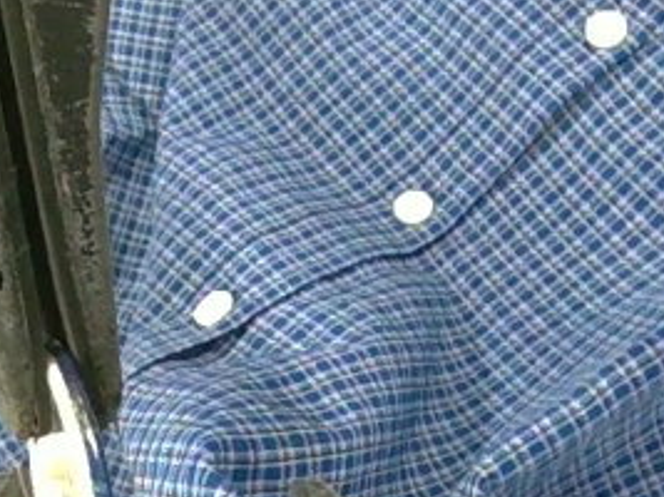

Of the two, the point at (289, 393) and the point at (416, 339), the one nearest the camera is the point at (289, 393).
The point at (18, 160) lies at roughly 12.9 cm from the camera.
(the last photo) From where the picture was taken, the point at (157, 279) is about 33.9 cm away.
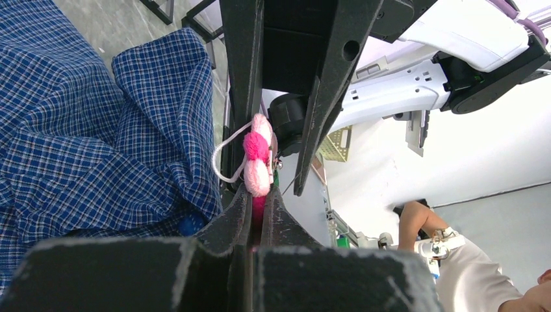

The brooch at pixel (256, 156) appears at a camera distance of 12.9 cm.
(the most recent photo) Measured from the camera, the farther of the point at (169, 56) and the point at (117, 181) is the point at (169, 56).
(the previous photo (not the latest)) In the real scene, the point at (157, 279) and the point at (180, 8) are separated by 13.1 cm, point to point.
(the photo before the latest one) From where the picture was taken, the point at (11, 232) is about 12.9 cm away.
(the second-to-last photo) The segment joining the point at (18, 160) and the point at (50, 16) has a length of 1.8 cm.
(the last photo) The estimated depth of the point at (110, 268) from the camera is 3.2 cm.
